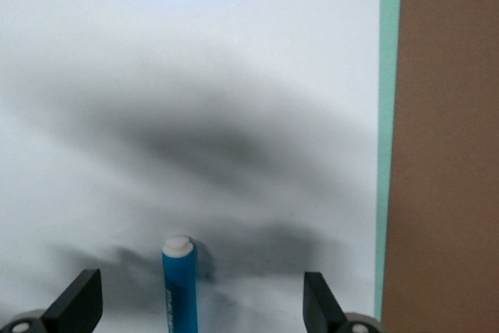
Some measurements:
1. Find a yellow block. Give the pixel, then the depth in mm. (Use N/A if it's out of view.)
N/A
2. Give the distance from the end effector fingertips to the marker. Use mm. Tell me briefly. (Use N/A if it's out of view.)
Around 20mm to the marker.
